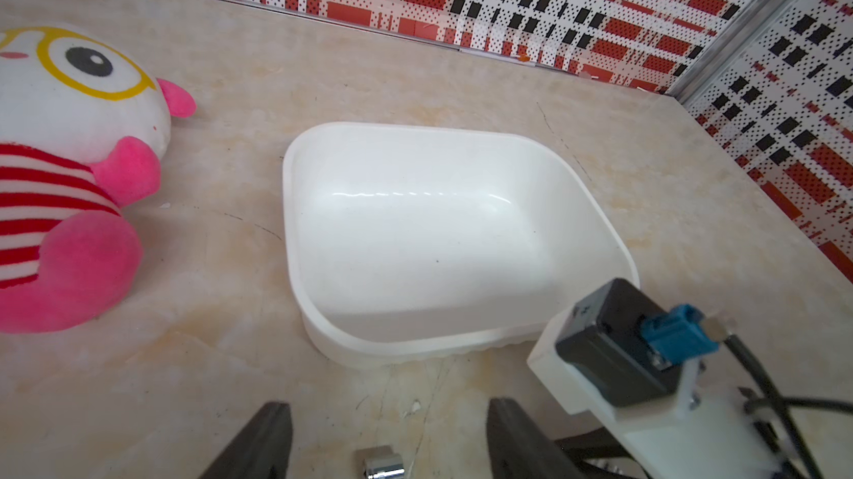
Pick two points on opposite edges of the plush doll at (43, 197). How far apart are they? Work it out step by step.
Physical size ≈ 16.1 cm
Edges: (43, 26), (43, 331)
Apparent size = 331 − 26 = 305 px
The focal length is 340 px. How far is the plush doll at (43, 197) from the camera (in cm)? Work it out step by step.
Distance from the camera = focal length × physical size ÷ apparent size = 340 × 16.1 ÷ 305 = 17.9 cm
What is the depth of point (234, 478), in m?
0.065
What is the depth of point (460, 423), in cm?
22.1
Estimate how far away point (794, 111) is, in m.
0.565
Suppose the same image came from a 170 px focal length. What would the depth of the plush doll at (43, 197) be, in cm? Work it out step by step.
Distance from the camera = focal length × physical size ÷ apparent size = 170 × 16.1 ÷ 305 = 9.0 cm
